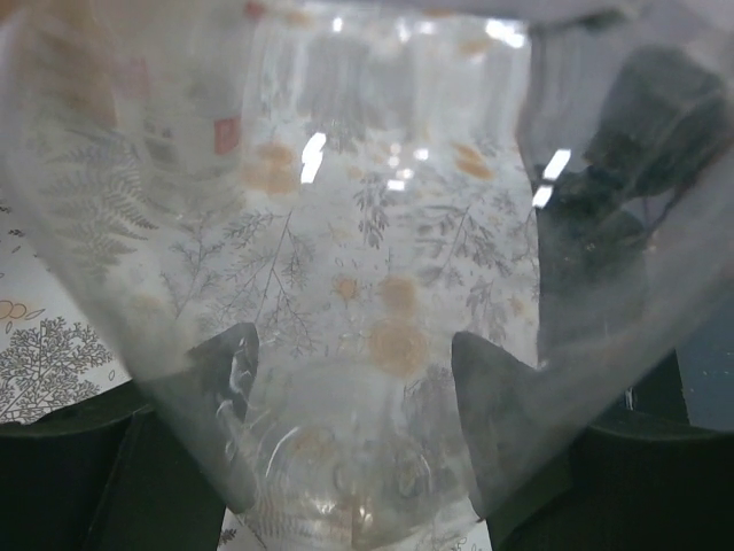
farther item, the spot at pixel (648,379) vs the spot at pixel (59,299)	spot at pixel (648,379)
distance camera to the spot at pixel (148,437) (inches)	3
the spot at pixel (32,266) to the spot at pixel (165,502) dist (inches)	9
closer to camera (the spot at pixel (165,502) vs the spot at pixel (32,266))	spot at pixel (165,502)
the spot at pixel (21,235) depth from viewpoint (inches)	10
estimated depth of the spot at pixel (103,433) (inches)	3
